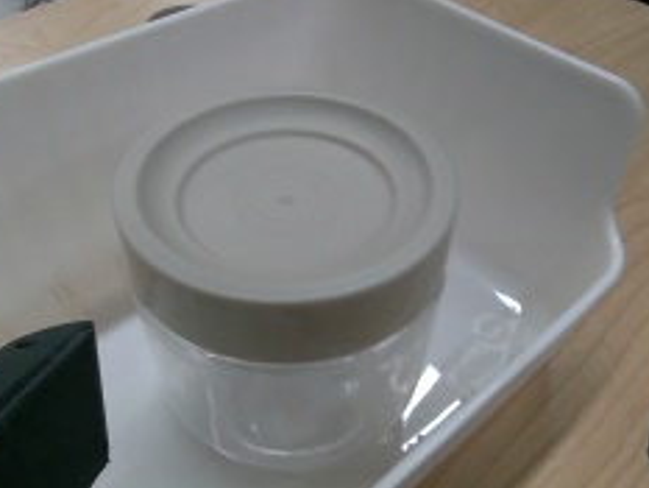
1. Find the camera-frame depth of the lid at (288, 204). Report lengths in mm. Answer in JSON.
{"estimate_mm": 143}
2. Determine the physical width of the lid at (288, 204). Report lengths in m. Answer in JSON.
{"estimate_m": 0.070}
